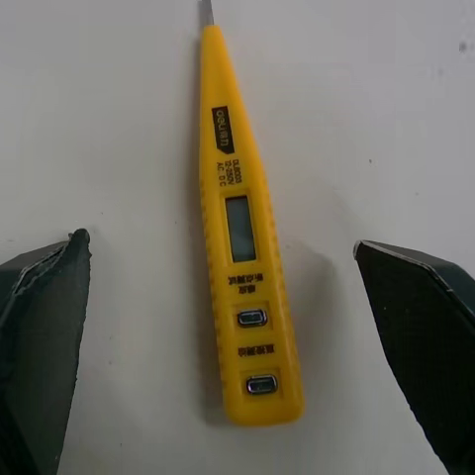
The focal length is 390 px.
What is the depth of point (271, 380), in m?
0.09
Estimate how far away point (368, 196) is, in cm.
10.9
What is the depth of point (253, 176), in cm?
9.9
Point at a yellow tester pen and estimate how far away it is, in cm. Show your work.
Position in the image: (240, 227)
Edge pixels: (203, 217), (270, 208)
Apparent size = sqrt((270 - 203)^2 + (217 - 208)^2) = 68 px
Actual size ≈ 1.7 cm
Distance from the camera = focal length * actual size / apparent size = 390 * 1.7 / 68 = 9.8 cm
